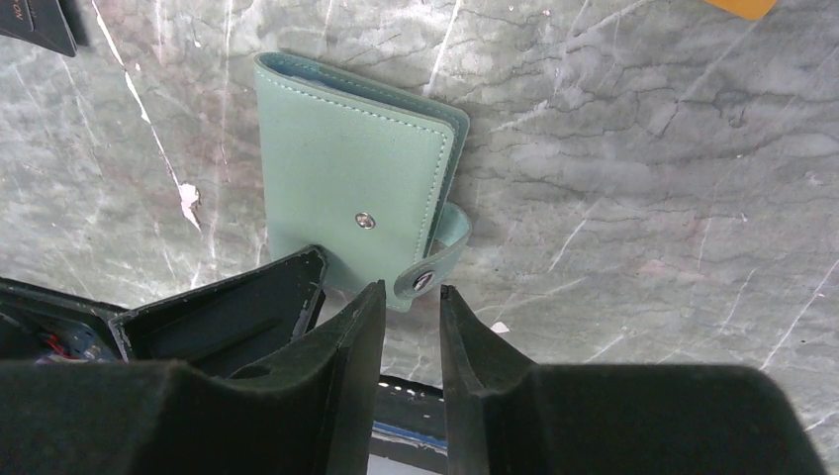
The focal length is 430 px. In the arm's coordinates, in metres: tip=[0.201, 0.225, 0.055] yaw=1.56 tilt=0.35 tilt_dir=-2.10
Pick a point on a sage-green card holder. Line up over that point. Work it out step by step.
Sage-green card holder: pixel (362, 142)
Spot straight below the gripper: (433, 241)
Gap right in the picture ≈ -0.025 m
Gap up in the picture ≈ 0.040 m
Picture right, in the arm's axes = (cos(yaw), sin(yaw)) = (cos(1.56), sin(1.56)) = (0.011, 1.000)
Picture up, in the arm's axes = (-sin(yaw), cos(yaw)) = (-1.000, 0.011)
Move = gap right · picture right + gap up · picture up = -0.025 · (0.011, 1.000) + 0.040 · (-1.000, 0.011) = (-0.040, -0.025) m
New position = tip + move = (0.201, 0.225) + (-0.040, -0.025) = (0.161, 0.200) m
Distance to move = √((-0.040)² + (-0.025)²) = 0.047 m
Lined up to begin with (within 0.02 m)? 0.047 ≥ 0.02, so no
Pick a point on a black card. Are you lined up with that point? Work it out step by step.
Black card: pixel (33, 22)
Spot straight below the gripper: (433, 241)
Gap right in the picture ≈ -0.171 m
Gap up in the picture ≈ 0.066 m
Picture right, in the arm's axes = (cos(yaw), sin(yaw)) = (cos(1.56), sin(1.56)) = (0.011, 1.000)
Picture up, in the arm's axes = (-sin(yaw), cos(yaw)) = (-1.000, 0.011)
Move = gap right · picture right + gap up · picture up = -0.171 · (0.011, 1.000) + 0.066 · (-1.000, 0.011) = (-0.068, -0.170) m
New position = tip + move = (0.201, 0.225) + (-0.068, -0.170) = (0.133, 0.055) m
Distance to move = √((-0.068)² + (-0.170)²) = 0.183 m
Lined up (within 0.02 m)? 0.183 ≥ 0.02, so no
